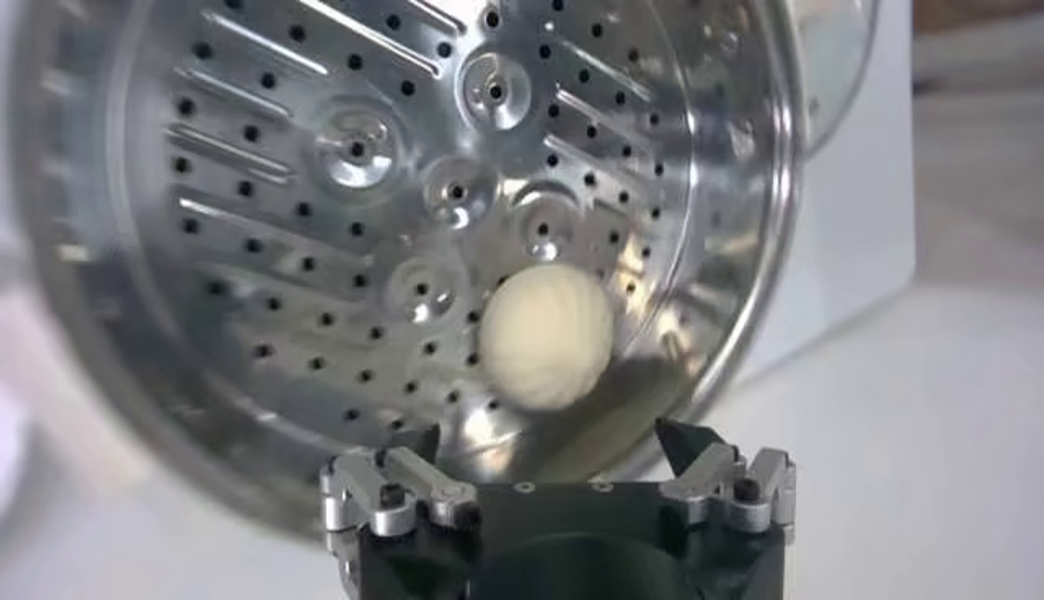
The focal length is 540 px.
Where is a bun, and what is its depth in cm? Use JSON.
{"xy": [547, 335], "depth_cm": 26.8}
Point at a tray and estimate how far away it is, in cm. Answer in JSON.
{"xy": [310, 229], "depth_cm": 24.6}
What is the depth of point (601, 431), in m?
0.29
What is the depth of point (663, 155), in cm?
29.5
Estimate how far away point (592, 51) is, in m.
0.27
